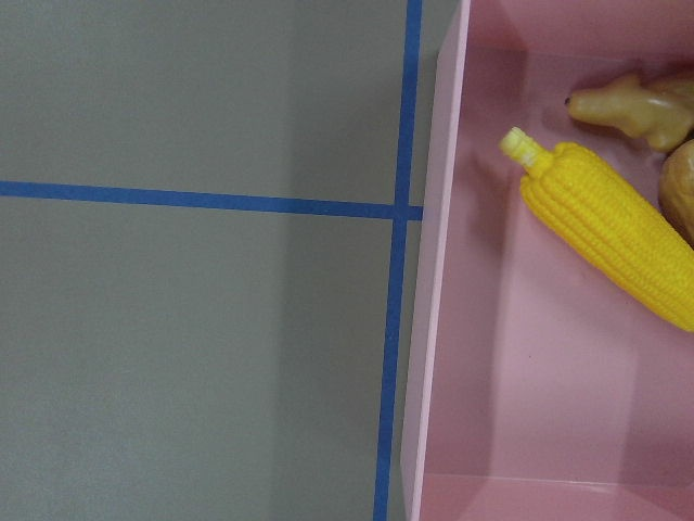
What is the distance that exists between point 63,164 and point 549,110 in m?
0.331

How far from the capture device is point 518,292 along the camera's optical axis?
355 millimetres

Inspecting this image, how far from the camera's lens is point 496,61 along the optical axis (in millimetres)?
338

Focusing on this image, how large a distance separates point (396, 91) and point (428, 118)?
28 millimetres

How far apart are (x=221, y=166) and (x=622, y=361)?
12.40 inches

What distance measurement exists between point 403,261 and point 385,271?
15 mm

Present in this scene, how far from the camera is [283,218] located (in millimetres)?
347

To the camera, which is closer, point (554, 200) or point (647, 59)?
point (554, 200)

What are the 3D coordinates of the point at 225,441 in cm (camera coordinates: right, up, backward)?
(-8.8, -12.8, -36.3)

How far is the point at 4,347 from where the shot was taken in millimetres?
352

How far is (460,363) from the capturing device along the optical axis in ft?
1.176

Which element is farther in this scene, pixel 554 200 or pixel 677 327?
pixel 677 327

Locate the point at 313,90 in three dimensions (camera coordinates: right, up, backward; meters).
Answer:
(-0.023, 0.116, -0.338)

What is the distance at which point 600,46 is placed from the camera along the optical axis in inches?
12.77

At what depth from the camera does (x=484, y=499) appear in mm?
345

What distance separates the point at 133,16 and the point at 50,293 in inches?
7.68

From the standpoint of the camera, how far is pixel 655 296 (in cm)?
32.1

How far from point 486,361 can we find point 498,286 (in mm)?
55

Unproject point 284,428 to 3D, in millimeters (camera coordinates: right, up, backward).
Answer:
(-45, -118, -363)

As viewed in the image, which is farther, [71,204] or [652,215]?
[71,204]

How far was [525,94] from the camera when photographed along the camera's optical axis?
0.341m
